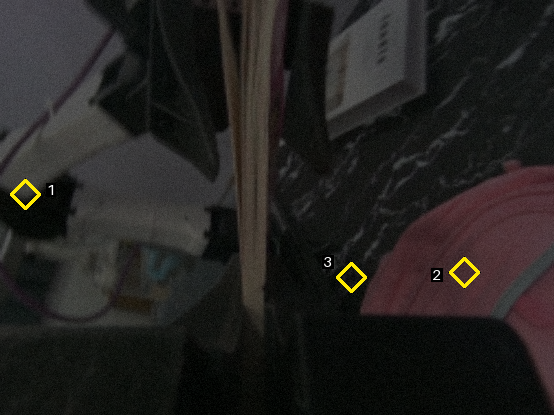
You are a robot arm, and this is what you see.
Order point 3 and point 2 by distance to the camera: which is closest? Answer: point 2
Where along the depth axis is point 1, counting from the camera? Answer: ~43.2cm
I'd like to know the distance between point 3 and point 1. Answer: ~41.9cm
